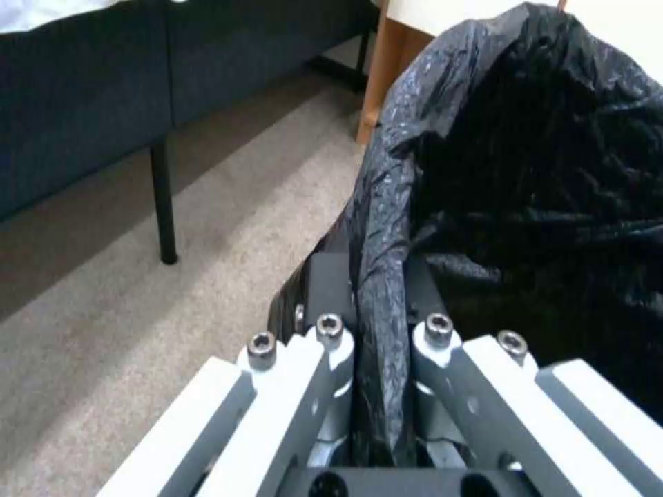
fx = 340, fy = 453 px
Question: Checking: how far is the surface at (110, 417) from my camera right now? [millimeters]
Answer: That's 414 mm.

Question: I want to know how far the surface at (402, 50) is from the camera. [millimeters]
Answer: Maybe 1153 mm.

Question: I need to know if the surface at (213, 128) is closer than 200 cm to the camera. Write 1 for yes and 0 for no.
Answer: 1

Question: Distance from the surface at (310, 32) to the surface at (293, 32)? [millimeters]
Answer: roughly 83 mm

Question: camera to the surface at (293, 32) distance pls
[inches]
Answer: Close to 27.0 in.

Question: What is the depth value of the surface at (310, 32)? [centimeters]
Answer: Looks like 75.5 cm.

